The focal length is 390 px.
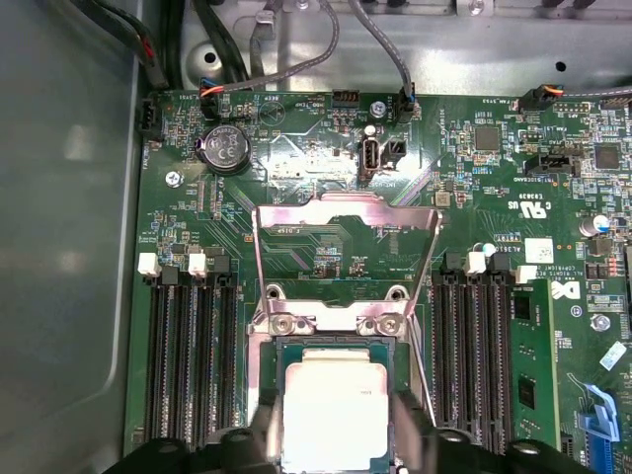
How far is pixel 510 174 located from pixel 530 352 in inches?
3.22

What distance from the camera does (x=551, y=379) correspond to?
0.14 metres

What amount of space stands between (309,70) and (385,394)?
0.16 meters

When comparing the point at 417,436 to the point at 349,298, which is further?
the point at 349,298

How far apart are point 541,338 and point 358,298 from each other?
0.07 m

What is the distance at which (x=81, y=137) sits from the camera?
139mm

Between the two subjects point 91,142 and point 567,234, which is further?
point 567,234

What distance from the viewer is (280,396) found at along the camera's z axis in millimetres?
157

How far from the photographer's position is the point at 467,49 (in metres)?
0.20

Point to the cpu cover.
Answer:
[346,204]

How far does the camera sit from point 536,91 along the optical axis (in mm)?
176

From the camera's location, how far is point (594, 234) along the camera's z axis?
0.18 m

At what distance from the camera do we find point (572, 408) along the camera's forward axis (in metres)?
0.17

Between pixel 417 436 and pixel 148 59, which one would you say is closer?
pixel 417 436

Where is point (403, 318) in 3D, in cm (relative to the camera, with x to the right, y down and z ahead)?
(3.8, 3.4, 17.1)

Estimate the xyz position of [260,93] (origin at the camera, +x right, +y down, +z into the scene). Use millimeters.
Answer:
(-27, -71, 186)

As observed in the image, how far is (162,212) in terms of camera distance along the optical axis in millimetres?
178

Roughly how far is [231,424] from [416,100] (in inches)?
6.71
